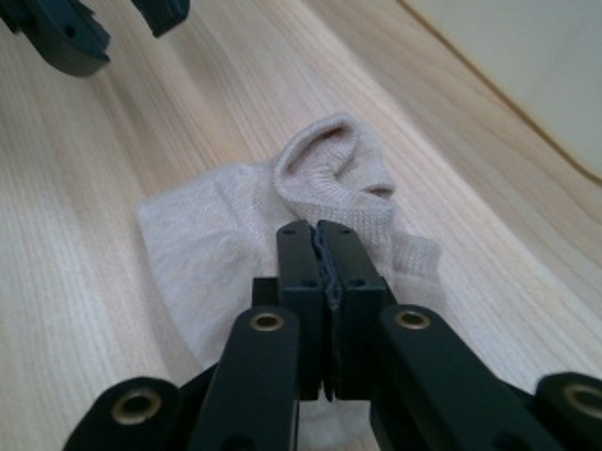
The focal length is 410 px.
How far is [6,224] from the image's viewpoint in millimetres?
151

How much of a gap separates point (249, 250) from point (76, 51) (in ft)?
0.242

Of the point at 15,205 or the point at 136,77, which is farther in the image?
the point at 136,77

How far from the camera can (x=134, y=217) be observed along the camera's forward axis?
6.06 inches

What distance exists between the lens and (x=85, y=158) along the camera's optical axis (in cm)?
16.6

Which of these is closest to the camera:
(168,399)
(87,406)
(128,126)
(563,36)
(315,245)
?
(168,399)

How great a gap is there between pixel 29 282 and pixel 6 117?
0.279 feet

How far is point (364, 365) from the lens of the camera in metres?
0.071

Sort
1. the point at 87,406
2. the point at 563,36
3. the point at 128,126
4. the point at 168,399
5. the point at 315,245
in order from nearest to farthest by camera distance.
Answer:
the point at 168,399, the point at 315,245, the point at 87,406, the point at 563,36, the point at 128,126

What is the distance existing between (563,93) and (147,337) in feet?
0.572

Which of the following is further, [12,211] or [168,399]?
[12,211]

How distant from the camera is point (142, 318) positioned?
0.447 ft

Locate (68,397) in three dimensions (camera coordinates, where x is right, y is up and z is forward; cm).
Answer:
(-7.3, -5.4, 12.4)

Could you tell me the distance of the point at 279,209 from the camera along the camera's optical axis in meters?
0.126

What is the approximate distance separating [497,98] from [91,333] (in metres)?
0.191

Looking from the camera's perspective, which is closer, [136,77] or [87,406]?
[87,406]

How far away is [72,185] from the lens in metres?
0.160

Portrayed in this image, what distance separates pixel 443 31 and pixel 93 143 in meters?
0.169

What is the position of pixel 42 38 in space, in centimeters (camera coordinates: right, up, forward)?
(-7.4, 5.3, 11.1)

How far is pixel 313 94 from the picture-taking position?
18.6 centimetres

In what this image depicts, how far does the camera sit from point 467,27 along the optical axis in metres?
0.183

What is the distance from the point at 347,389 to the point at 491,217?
0.370 ft

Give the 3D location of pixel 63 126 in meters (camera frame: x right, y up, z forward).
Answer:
(-0.105, 0.044, 0.174)
